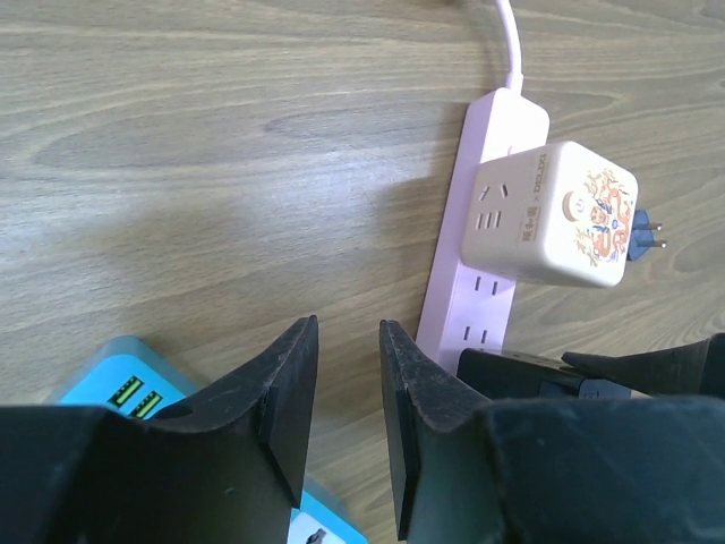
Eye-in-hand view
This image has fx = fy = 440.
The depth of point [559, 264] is 18.6 cm.
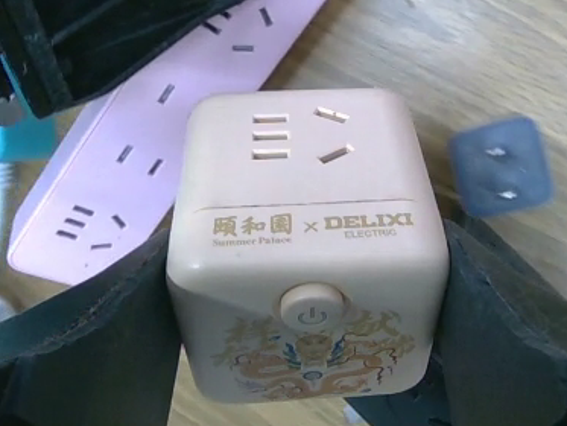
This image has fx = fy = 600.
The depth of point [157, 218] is 22.9 cm.
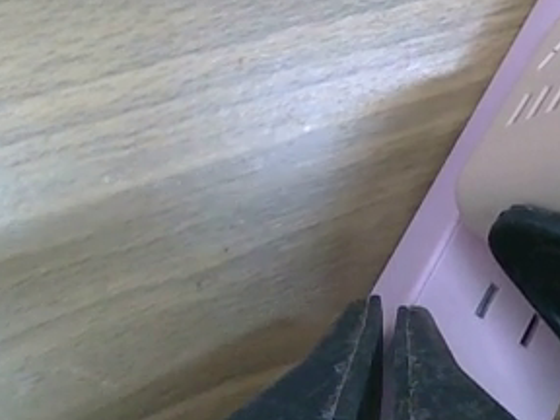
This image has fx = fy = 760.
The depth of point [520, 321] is 15.4 cm.
